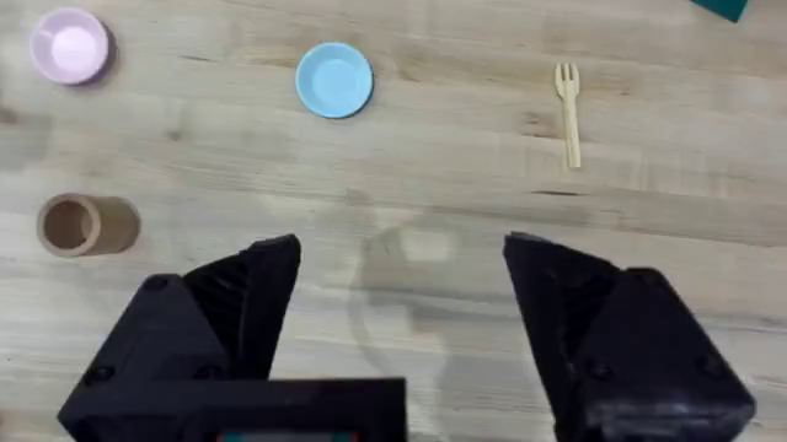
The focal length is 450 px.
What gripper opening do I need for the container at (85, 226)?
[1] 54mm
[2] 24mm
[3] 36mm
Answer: [1] 54mm
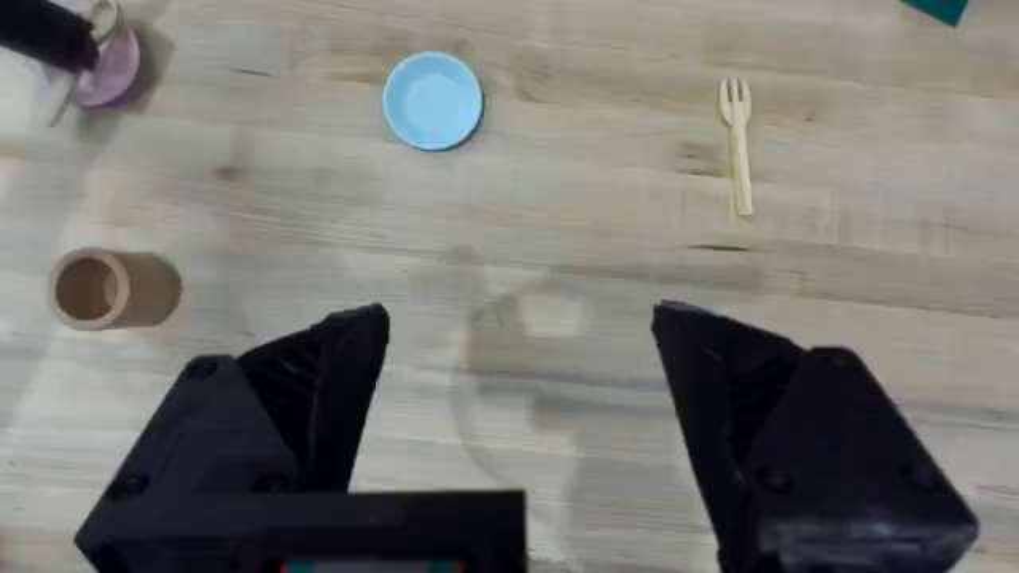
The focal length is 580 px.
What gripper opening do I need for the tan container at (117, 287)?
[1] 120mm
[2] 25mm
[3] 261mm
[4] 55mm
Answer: [4] 55mm
